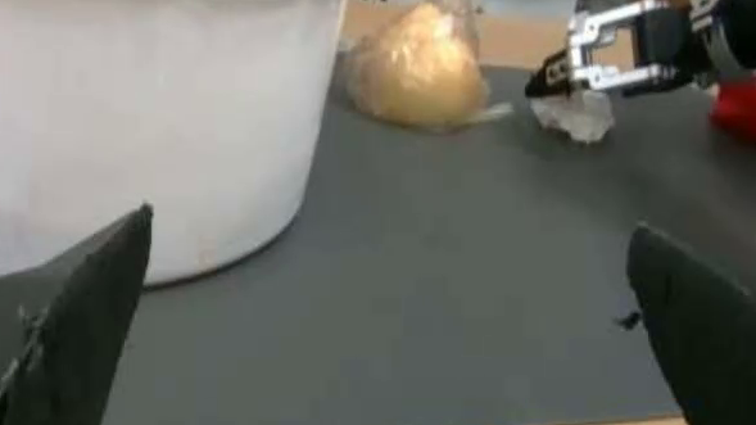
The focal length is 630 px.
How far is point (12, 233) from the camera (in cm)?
23.9
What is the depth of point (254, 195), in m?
0.27
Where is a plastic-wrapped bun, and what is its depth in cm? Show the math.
Location: (415, 72)
Opposite edges: (347, 79), (477, 56)
Size in the image = √((477 − 347)² + (79 − 56)²) = 132 px
Physical size ≈ 9.0 cm
Distance = focal length × physical size ÷ size in the image = 630 × 9.0 ÷ 132 = 43.0 cm
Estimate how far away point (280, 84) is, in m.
0.26
